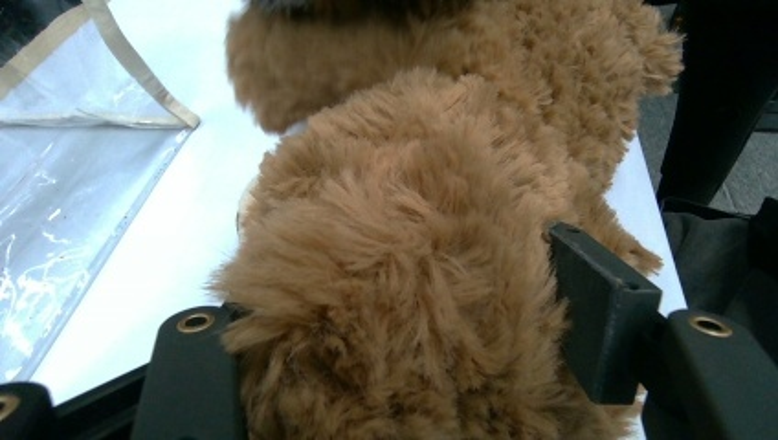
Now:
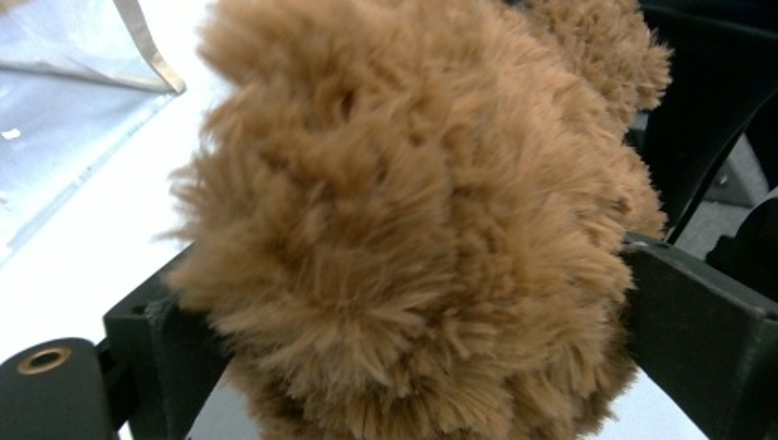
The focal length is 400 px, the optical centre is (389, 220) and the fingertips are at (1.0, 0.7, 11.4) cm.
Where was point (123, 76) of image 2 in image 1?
[143, 120]
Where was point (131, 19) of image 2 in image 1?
[138, 73]
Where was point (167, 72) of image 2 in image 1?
[181, 110]
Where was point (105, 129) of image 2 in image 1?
[135, 174]
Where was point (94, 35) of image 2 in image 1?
[106, 89]
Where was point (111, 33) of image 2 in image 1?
[121, 86]
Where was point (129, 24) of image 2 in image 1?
[137, 77]
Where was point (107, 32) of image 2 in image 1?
[117, 85]
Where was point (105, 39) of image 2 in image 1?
[117, 91]
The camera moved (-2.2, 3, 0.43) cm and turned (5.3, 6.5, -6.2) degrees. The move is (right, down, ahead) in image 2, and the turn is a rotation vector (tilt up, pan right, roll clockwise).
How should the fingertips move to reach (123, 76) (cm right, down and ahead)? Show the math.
Same point in image 1: (143, 120)
Lens distortion: small
With the camera's turn undone = (143, 120) rotated by (-5.3, -6.5, 6.2) degrees = (94, 122)
Parallax in y = 122 − 76 = 46 px
Pixels from centre = 122 − 220 = -98 px
Depth = (focal length × move down − pixels from centre × move ahead) / parallax = (400 × 3 − (-98) × 0.43) / 46 = (1200 − (-42.14)) / 46 = 1242.14 / 46 = 27.0 cm
Right of the camera ≈ -18.1 cm
Down from the camera ≈ -9.9 cm
Offset = (right, down, depth) − fingertips = (-18.1, -9.9, 27.0) − (1.0, 0.7, 11.4) = (-19.1, -10.6, 15.6) cm
If I closed now, would that point be between the fingertips? no
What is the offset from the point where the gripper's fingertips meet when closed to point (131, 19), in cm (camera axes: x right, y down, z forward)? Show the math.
Same point in image 1: (138, 73)
Lens distortion: small
With the camera's turn undone = (138, 73) rotated by (-5.3, -6.5, 6.2) degrees = (97, 74)
Parallax in y = 74 − 19 = 55 px
Pixels from centre = 74 − 220 = -146 px
Depth = (focal length × move down − pixels from centre × move ahead) / parallax = (400 × 3 − (-146) × 0.43) / 55 = (1200 − (-62.78)) / 55 = 1262.78 / 55 = 23.0 cm
Right of the camera ≈ -15.1 cm
Down from the camera ≈ -11.8 cm
Offset = (right, down, depth) − fingertips = (-15.1, -11.8, 23.0) − (1.0, 0.7, 11.4) = (-16.1, -12.5, 11.6) cm
If I closed now, would that point be between the fingertips? no
